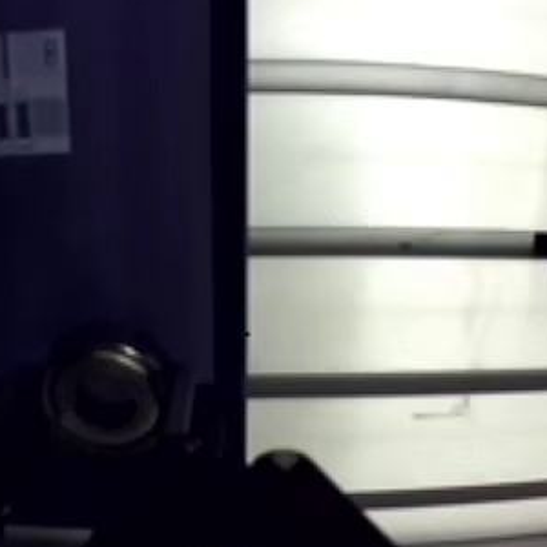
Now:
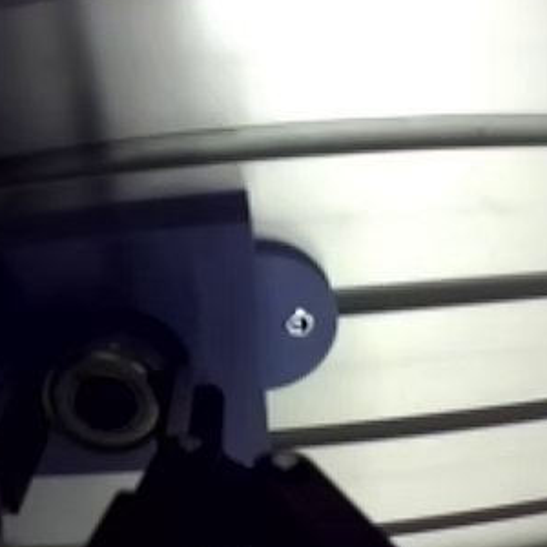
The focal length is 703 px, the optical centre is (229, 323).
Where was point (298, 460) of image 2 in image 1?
on the gripper
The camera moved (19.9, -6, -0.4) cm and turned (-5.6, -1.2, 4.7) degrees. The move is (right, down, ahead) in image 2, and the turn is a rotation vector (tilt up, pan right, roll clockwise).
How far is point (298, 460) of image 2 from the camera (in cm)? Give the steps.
Match in image 1: it moves with the camera, so can't triangulate
Depth ≈ 12.6 cm
